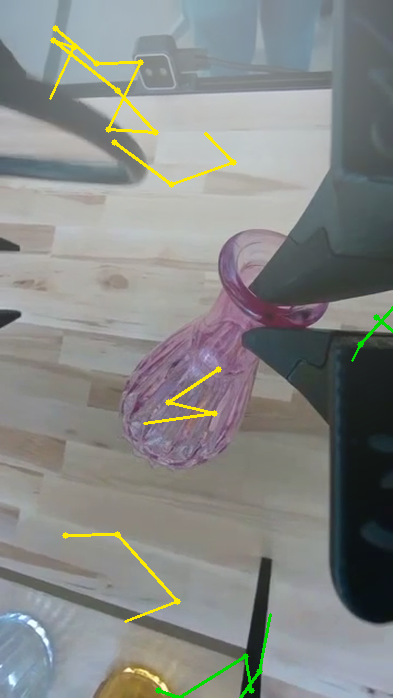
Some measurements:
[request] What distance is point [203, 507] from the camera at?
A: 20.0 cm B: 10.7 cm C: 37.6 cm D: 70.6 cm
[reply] C
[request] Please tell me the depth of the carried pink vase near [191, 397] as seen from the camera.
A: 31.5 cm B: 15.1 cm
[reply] B
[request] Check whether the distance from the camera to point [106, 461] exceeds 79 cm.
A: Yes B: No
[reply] B
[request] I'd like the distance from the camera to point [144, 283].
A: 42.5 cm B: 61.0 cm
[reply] A
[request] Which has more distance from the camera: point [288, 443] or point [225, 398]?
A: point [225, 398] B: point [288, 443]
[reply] B
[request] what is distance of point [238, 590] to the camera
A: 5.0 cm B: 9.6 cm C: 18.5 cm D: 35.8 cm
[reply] D
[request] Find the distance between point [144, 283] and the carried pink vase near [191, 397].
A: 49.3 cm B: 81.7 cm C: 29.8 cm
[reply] C
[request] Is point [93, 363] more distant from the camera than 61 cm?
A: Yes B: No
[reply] B
